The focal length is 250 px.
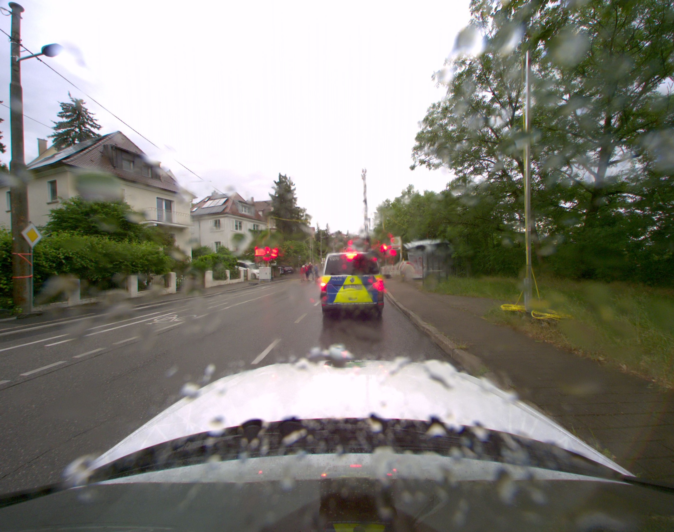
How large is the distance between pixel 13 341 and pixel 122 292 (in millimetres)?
6786

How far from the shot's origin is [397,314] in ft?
25.7

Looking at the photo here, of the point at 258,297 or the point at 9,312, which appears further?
the point at 258,297

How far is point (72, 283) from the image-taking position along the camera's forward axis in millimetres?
9299

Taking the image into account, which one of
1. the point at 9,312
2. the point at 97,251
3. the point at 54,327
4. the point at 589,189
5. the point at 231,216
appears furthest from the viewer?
the point at 231,216

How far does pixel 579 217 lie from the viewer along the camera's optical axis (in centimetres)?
1092

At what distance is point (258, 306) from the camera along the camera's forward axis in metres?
9.51

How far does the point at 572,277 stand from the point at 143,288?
66.8 ft

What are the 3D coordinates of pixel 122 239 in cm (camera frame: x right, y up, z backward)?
(-1241, 142, -1429)

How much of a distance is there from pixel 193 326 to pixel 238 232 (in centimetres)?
3240

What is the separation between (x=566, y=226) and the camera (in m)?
18.1

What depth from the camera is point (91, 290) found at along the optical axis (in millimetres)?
10227

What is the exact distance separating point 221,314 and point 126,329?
2.36m

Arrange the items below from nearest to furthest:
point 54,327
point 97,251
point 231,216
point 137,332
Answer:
point 137,332
point 54,327
point 97,251
point 231,216

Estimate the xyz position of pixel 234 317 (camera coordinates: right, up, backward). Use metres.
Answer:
(-3.21, -1.57, -7.55)

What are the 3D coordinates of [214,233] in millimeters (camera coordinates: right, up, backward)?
(-17735, 4260, -35097)

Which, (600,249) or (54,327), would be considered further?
(600,249)

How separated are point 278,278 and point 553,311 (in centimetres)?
2688

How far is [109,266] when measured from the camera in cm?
1045

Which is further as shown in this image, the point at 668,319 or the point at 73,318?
the point at 73,318

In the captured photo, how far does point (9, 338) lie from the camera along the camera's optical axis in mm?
5508

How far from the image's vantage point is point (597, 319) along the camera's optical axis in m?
4.05

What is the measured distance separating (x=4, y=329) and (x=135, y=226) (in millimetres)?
10011
